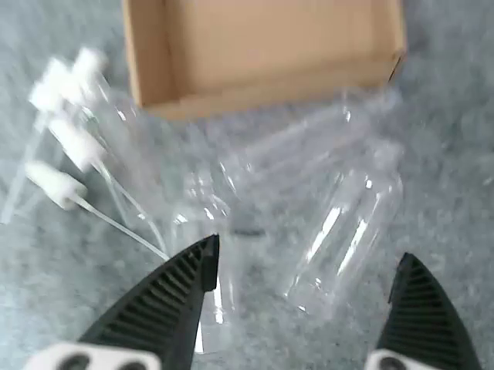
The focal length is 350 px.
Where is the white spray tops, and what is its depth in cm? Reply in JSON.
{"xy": [65, 76], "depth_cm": 28.5}
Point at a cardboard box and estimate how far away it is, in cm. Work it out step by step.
Location: (269, 88)
Edge pixels: (127, 59), (400, 59)
Apparent size = 400 - 127 = 273 px
Real size ~ 16.5 cm
Distance from the camera = focal length * real size / apparent size = 350 * 16.5 / 273 = 21.2 cm
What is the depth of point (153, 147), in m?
0.275
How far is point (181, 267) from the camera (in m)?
0.109
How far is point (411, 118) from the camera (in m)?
0.219
